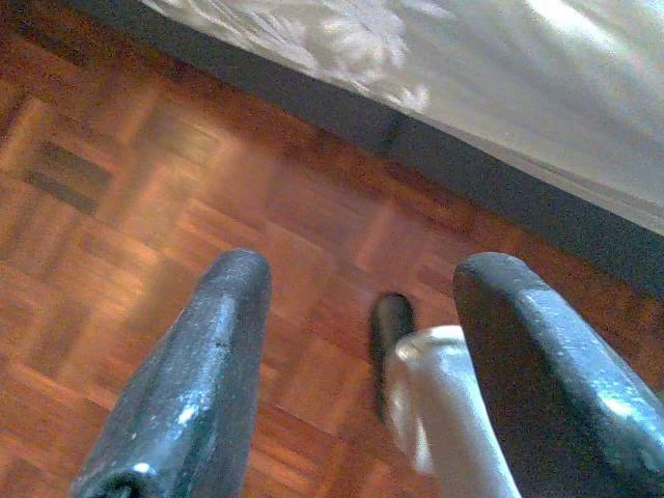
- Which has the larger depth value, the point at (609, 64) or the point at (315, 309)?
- the point at (315, 309)
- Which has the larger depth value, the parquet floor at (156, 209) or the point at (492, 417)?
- the parquet floor at (156, 209)
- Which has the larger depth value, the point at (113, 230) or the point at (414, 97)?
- the point at (113, 230)
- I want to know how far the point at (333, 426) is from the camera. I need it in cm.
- 64.2 centimeters
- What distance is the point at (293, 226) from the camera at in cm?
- 65.5 centimeters
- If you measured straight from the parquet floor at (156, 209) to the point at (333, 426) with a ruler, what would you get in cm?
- 43.3 centimeters
